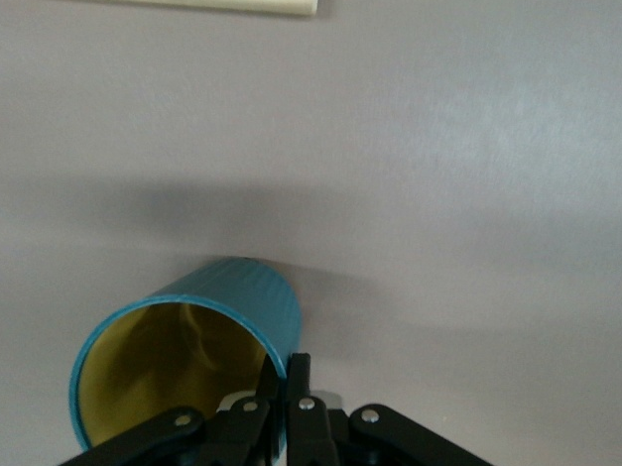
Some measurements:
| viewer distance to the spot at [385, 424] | 10.4 cm. |
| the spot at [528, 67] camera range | 19.5 cm. |
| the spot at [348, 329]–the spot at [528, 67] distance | 17.1 cm. |
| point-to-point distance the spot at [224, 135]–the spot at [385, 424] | 17.0 cm. |
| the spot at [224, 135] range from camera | 21.6 cm. |
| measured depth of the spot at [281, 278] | 22.2 cm. |
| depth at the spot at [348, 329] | 22.8 cm. |
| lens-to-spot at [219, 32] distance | 20.7 cm. |
